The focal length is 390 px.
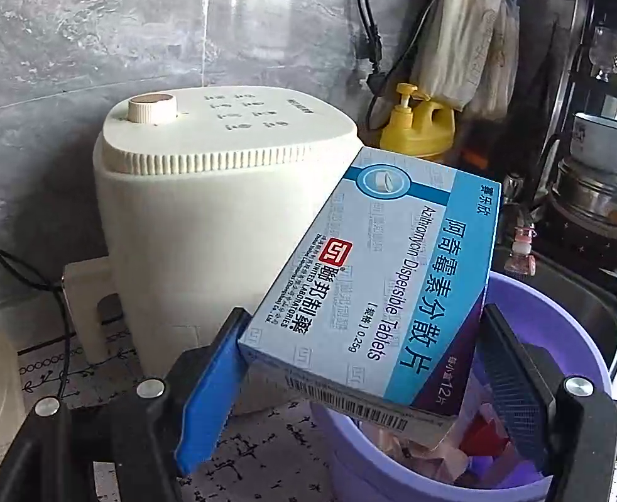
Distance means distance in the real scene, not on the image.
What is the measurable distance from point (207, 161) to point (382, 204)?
0.113 m

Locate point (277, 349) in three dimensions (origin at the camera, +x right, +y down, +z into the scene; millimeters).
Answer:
(-9, 27, 104)

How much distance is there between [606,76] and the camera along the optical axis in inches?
18.16

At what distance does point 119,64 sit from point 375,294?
35.9cm

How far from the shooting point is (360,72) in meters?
0.509

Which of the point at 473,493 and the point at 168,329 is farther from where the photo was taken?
the point at 168,329

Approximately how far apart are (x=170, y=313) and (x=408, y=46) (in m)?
0.512

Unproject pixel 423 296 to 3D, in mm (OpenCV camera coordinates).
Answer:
(34, 14, 111)

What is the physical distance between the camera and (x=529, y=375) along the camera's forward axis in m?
0.076

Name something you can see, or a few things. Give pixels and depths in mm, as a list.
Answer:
- white appliance [213,212]: 219 mm
- purple bin [426,496]: 140 mm
- medicine box [382,286]: 114 mm

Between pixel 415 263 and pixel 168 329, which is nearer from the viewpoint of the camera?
pixel 415 263

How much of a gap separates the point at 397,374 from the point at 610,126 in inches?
26.86

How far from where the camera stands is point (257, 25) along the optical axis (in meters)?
0.387

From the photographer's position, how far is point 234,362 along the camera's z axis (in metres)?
0.106

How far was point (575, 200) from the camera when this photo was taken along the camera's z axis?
1.773 feet

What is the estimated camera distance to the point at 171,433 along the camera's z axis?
0.243 feet

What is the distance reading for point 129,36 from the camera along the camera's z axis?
1.029 feet

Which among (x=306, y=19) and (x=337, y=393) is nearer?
(x=337, y=393)
